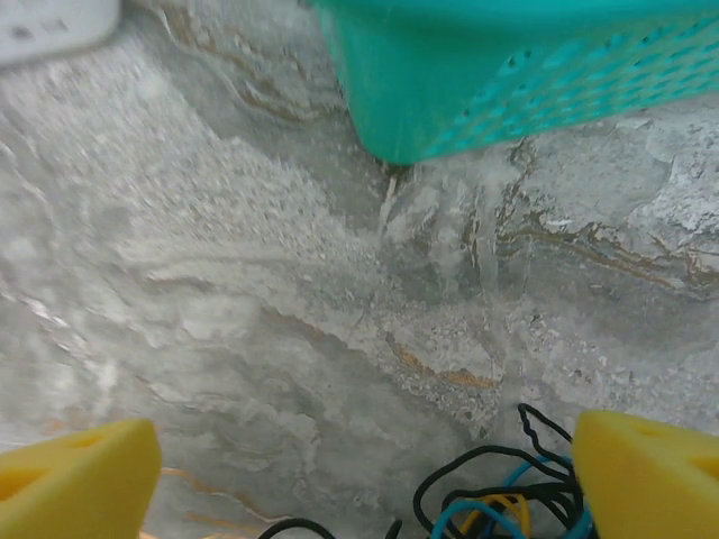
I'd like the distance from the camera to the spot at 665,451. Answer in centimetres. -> 7 centimetres
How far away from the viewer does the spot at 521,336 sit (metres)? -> 0.15 metres
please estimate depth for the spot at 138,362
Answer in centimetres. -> 13 centimetres
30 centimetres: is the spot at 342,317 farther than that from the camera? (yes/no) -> no
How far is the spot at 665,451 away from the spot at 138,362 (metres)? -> 0.13 metres
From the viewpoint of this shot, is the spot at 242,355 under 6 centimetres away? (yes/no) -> no
